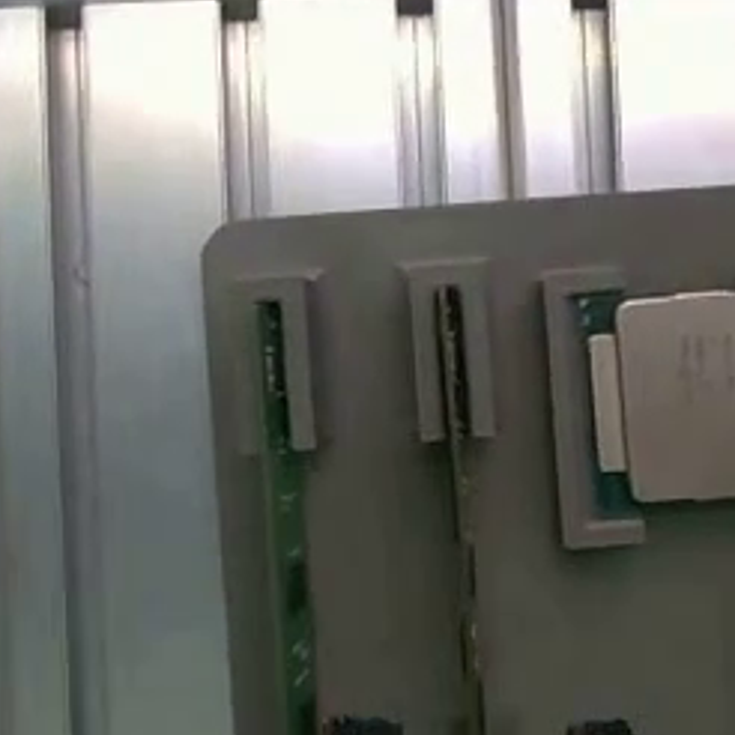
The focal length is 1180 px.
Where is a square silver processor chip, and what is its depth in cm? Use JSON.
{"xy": [712, 371], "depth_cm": 24.5}
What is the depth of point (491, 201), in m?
0.261
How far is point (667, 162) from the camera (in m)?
0.267
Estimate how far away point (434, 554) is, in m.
0.256
